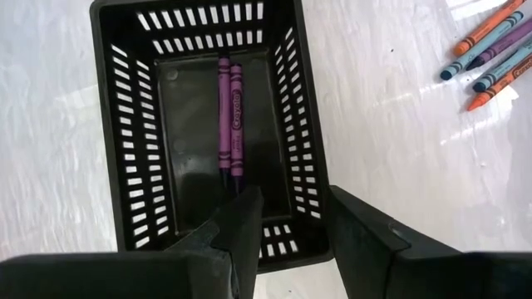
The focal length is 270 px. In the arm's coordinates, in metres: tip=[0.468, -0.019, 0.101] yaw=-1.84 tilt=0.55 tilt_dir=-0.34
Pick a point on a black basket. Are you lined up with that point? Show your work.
Black basket: at (161, 38)
Going straight down, the gripper lands at: (278, 202)
Offset right in the image ≈ -0.077 m
Offset up in the image ≈ 0.102 m
Image right, in the arm's axes = (cos(yaw), sin(yaw)) = (cos(-1.84), sin(-1.84)) = (-0.266, -0.964)
Image up, in the arm's axes = (-sin(yaw), cos(yaw)) = (0.964, -0.266)
Move = offset right × image right + offset up × image up = -0.077 × (-0.266, -0.964) + 0.102 × (0.964, -0.266) = (0.119, 0.047) m
Target = tip + move = (0.468, -0.019) + (0.119, 0.047) = (0.587, 0.028) m
Length of the move = √(0.119² + 0.047²) = 0.128 m
Lined up (within 0.02 m)? 0.128 ≥ 0.02, so no
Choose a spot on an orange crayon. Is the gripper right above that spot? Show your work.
Orange crayon: at (460, 46)
Going straight down, the gripper lands at: (278, 202)
Offset right in the image ≈ 0.144 m
Offset up in the image ≈ 0.120 m
Image right, in the arm's axes = (cos(yaw), sin(yaw)) = (cos(-1.84), sin(-1.84)) = (-0.266, -0.964)
Image up, in the arm's axes = (-sin(yaw), cos(yaw)) = (0.964, -0.266)
Move = offset right × image right + offset up × image up = 0.144 × (-0.266, -0.964) + 0.120 × (0.964, -0.266) = (0.077, -0.171) m
Target = tip + move = (0.468, -0.019) + (0.077, -0.171) = (0.545, -0.190) m
Length of the move = √(0.077² + (-0.171)²) = 0.188 m
Lined up (within 0.02 m)? 0.188 ≥ 0.02, so no
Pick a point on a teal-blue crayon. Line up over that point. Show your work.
Teal-blue crayon: at (512, 20)
Going straight down, the gripper lands at: (278, 202)
Offset right in the image ≈ 0.188 m
Offset up in the image ≈ 0.142 m
Image right, in the arm's axes = (cos(yaw), sin(yaw)) = (cos(-1.84), sin(-1.84)) = (-0.266, -0.964)
Image up, in the arm's axes = (-sin(yaw), cos(yaw)) = (0.964, -0.266)
Move = offset right × image right + offset up × image up = 0.188 × (-0.266, -0.964) + 0.142 × (0.964, -0.266) = (0.087, -0.219) m
Target = tip + move = (0.468, -0.019) + (0.087, -0.219) = (0.555, -0.238) m
Length of the move = √(0.087² + (-0.219)²) = 0.236 m
Lined up to begin with (within 0.02 m)? 0.236 ≥ 0.02, so no
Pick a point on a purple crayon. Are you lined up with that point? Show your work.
Purple crayon: at (518, 36)
Going straight down, the gripper lands at: (278, 202)
Offset right in the image ≈ 0.194 m
Offset up in the image ≈ 0.130 m
Image right, in the arm's axes = (cos(yaw), sin(yaw)) = (cos(-1.84), sin(-1.84)) = (-0.266, -0.964)
Image up, in the arm's axes = (-sin(yaw), cos(yaw)) = (0.964, -0.266)
Move = offset right × image right + offset up × image up = 0.194 × (-0.266, -0.964) + 0.130 × (0.964, -0.266) = (0.074, -0.222) m
Target = tip + move = (0.468, -0.019) + (0.074, -0.222) = (0.542, -0.241) m
Length of the move = √(0.074² + (-0.222)²) = 0.234 m
Lined up (within 0.02 m)? 0.234 ≥ 0.02, so no
